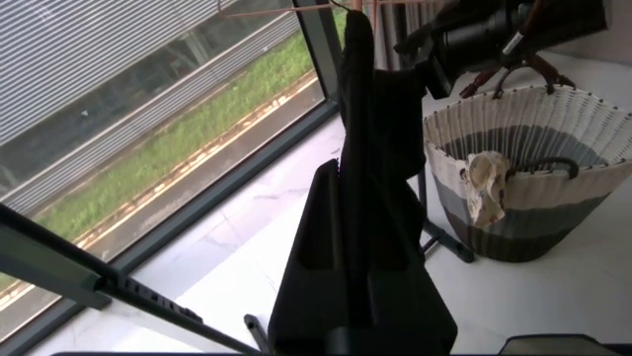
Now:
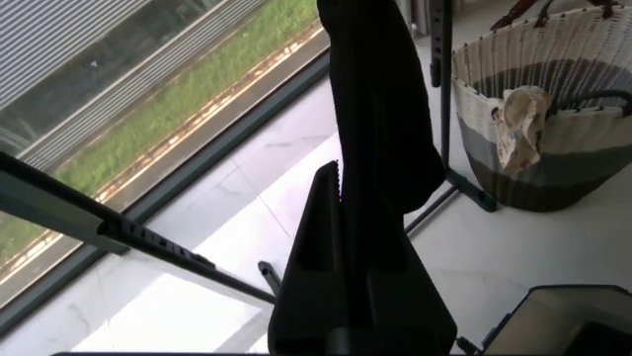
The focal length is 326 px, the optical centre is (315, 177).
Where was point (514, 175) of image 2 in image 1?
[486, 228]
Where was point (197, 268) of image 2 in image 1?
[186, 323]
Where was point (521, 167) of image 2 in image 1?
[490, 222]
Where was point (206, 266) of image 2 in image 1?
[194, 321]
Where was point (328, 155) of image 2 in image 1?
hidden
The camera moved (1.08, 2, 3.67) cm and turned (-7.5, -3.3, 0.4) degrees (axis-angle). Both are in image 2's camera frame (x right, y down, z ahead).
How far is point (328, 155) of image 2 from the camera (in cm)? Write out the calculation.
In image 1: hidden, so can't triangulate
Depth by eye ≈ 89.3 cm
